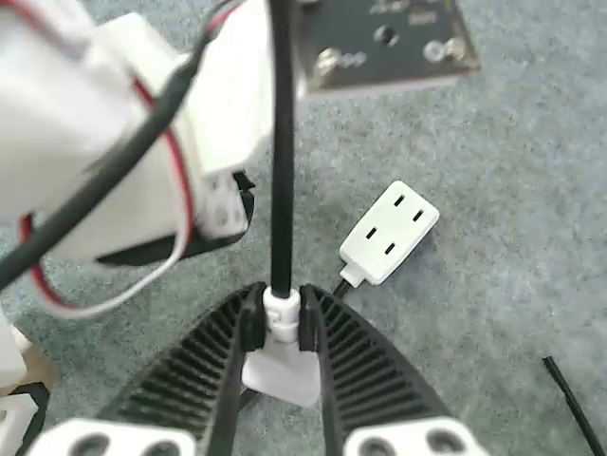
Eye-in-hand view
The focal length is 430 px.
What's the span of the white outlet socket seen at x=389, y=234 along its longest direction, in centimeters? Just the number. 6
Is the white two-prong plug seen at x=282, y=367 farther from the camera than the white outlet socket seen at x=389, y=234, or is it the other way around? white outlet socket
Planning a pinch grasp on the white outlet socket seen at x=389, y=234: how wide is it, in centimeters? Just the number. 3
